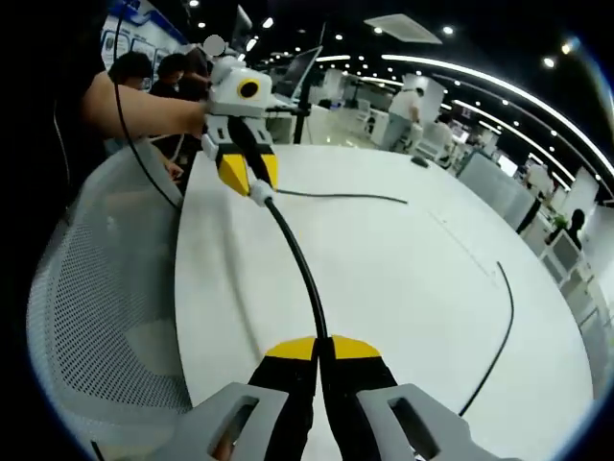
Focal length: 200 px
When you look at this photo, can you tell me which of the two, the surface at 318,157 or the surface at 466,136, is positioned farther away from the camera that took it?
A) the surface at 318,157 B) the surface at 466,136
B
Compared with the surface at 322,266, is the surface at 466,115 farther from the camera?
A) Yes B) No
A
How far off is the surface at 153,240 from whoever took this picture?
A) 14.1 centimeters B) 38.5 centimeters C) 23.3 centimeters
C
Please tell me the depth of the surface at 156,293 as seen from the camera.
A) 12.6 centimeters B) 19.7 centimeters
B
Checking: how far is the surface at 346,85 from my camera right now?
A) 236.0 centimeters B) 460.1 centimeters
B
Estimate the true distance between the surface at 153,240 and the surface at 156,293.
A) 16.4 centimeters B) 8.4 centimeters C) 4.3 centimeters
B
